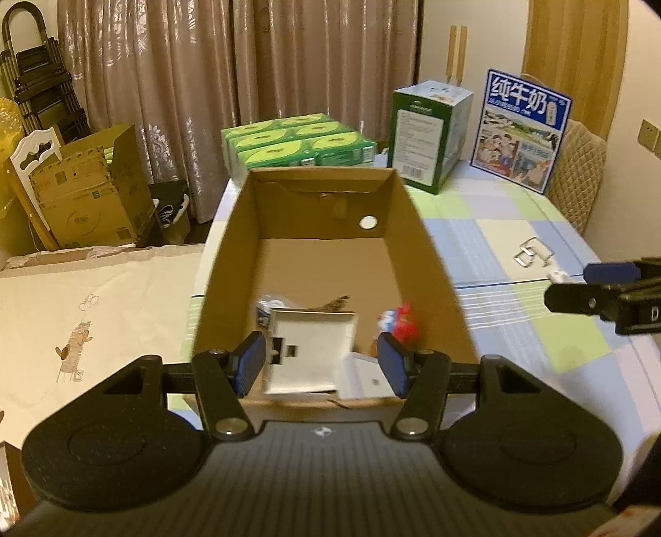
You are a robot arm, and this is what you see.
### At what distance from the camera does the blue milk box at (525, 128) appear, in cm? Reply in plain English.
The distance from the camera to the blue milk box at (525, 128) is 59.2 centimetres.

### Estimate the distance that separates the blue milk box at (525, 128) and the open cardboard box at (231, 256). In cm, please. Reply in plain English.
The direct distance between the blue milk box at (525, 128) and the open cardboard box at (231, 256) works out to 73.2 centimetres.

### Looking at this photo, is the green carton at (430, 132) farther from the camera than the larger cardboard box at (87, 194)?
No.

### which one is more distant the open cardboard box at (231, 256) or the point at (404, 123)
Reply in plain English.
Of the open cardboard box at (231, 256) and the point at (404, 123), the one farther from the camera is the point at (404, 123).

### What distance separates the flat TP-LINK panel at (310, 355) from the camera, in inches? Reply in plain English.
The z-distance from the camera to the flat TP-LINK panel at (310, 355) is 11.6 inches.

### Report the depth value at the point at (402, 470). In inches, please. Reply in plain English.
From the viewpoint of this photo, the point at (402, 470) is 1.8 inches away.

